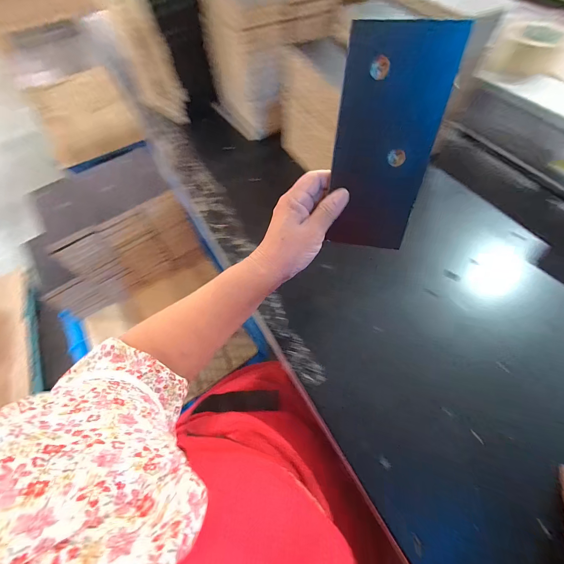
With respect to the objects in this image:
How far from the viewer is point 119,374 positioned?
0.235 metres

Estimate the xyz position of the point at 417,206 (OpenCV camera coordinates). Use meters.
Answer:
(0.258, -0.145, 0.509)

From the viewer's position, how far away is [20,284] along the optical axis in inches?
59.24

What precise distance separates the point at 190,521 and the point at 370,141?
31.0cm

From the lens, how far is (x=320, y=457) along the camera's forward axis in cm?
38.8

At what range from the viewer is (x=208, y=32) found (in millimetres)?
574

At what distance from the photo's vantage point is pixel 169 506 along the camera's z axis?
0.139 meters

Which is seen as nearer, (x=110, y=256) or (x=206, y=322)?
(x=206, y=322)

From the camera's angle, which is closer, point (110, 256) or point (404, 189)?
point (404, 189)

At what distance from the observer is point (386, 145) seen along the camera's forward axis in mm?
254

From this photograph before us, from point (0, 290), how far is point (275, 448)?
1.923 metres

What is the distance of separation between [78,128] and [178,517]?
275.8 cm

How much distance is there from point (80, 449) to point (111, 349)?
12.8 cm

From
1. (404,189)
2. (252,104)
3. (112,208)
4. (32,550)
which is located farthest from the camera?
(112,208)

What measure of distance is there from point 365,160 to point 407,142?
0.129ft

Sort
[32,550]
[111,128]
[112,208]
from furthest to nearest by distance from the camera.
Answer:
[111,128]
[112,208]
[32,550]

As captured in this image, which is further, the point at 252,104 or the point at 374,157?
the point at 252,104

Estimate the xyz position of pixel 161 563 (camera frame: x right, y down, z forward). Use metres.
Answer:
(-0.050, 0.116, 0.110)

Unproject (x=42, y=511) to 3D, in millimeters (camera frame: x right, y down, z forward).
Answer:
(-102, 98, 114)

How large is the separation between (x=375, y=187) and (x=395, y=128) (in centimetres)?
5.3

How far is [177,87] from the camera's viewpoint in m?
0.642

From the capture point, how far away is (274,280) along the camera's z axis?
0.281 m

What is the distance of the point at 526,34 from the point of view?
0.493m
